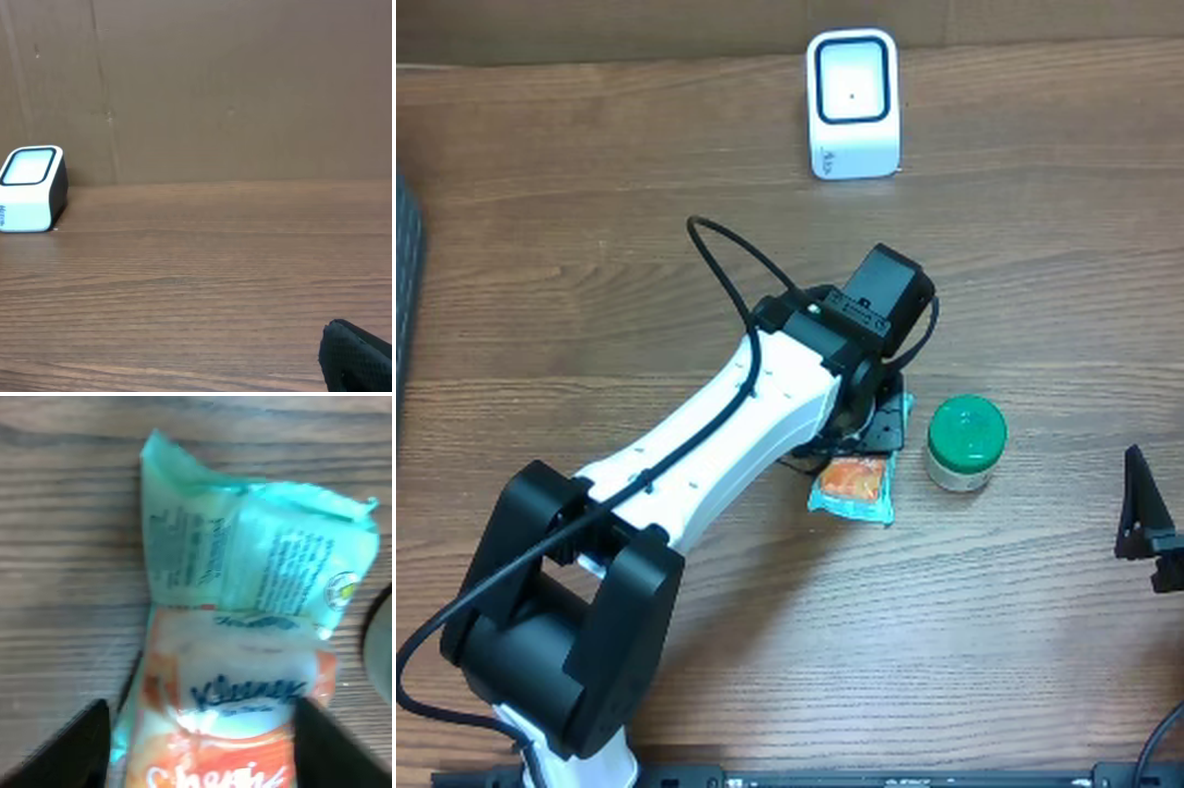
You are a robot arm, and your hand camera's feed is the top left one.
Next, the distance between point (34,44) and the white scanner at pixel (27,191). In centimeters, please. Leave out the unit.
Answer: 23.7
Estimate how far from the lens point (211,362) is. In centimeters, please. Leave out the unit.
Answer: 30.7
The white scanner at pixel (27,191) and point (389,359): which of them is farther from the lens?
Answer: white scanner at pixel (27,191)
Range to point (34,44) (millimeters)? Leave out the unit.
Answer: 550
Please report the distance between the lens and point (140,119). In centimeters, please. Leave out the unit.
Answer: 59.3
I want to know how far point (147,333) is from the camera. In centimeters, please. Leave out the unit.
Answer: 33.5
